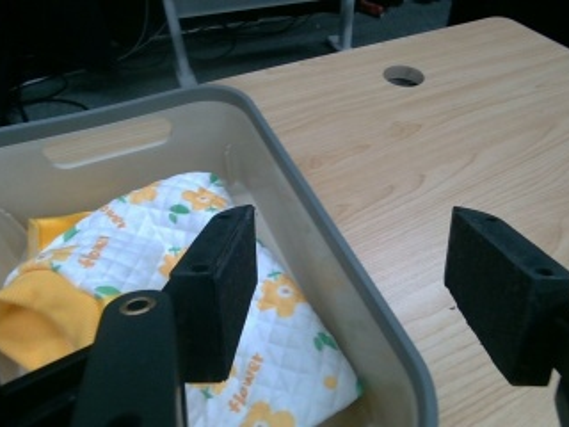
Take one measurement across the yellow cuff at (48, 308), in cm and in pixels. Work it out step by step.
Real size ≈ 5.1 cm
Endpoints: (14, 358), (67, 282)
Size in pixels = √((67 - 14)² + (358 - 282)²) = 93 px
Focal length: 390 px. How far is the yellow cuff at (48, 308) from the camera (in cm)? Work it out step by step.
Depth = focal length × real size / size in pixels = 390 × 5.1 / 93 = 21.4 cm
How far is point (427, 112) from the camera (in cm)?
41.4
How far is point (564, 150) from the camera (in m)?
0.38
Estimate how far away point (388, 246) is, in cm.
29.8
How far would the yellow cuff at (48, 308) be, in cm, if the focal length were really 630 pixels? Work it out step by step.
Depth = focal length × real size / size in pixels = 630 × 5.1 / 93 = 34.5 cm
